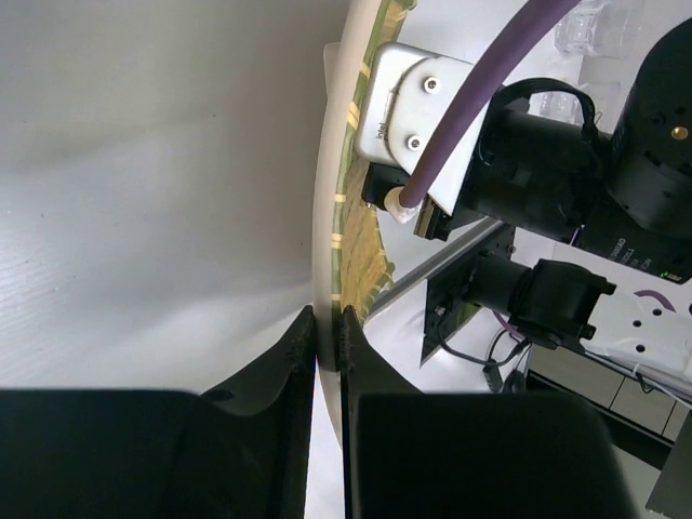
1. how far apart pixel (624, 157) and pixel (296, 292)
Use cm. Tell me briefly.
Just about 22.0 cm.
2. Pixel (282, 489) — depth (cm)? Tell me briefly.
6.5 cm.
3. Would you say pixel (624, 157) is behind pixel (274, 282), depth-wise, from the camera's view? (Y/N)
N
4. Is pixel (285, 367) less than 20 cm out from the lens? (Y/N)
Y
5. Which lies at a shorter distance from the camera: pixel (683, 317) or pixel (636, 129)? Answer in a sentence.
That's pixel (636, 129).
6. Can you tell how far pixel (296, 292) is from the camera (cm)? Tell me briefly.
Roughly 31.1 cm.
